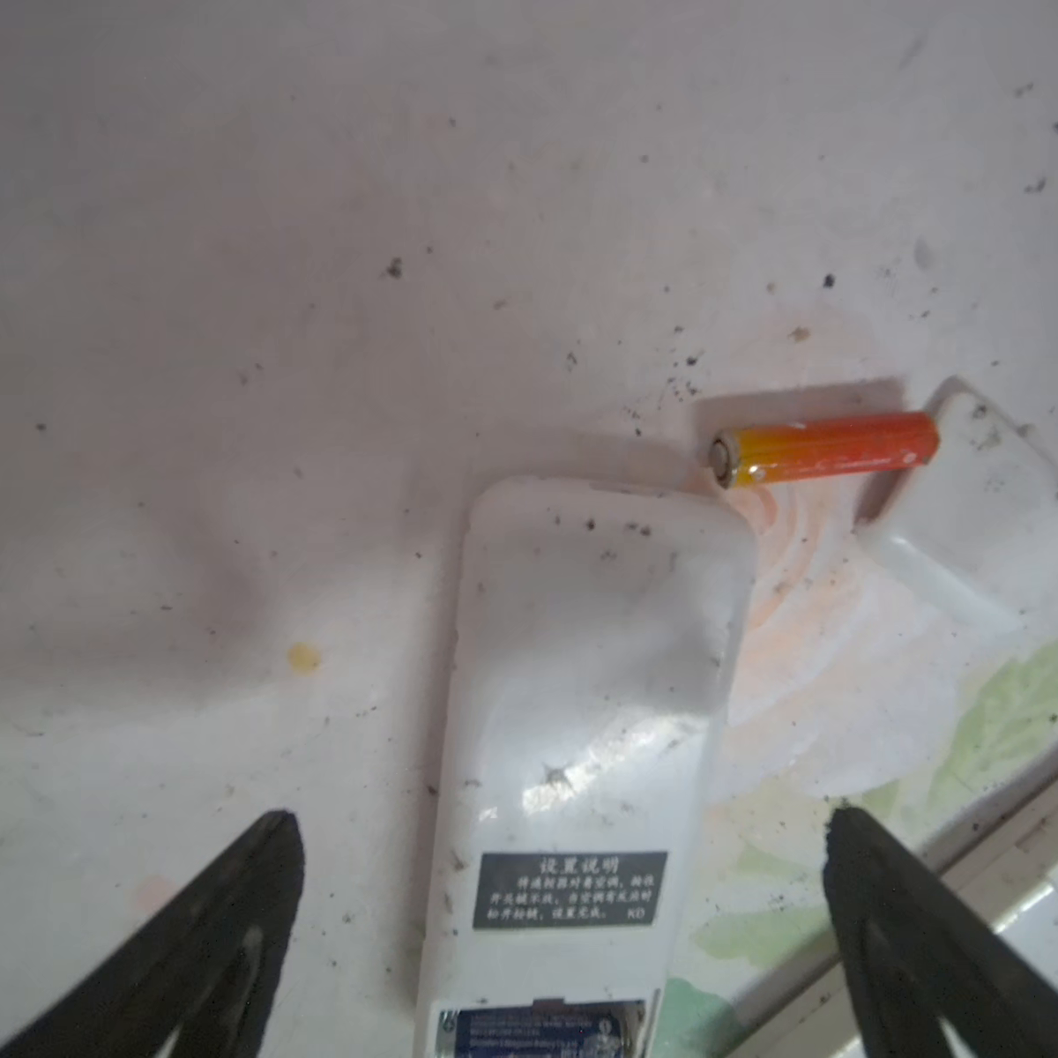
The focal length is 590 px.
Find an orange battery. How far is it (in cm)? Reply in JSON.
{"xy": [880, 443], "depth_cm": 11.2}
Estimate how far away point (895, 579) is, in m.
0.13
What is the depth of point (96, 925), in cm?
12.3
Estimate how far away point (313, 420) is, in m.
0.10
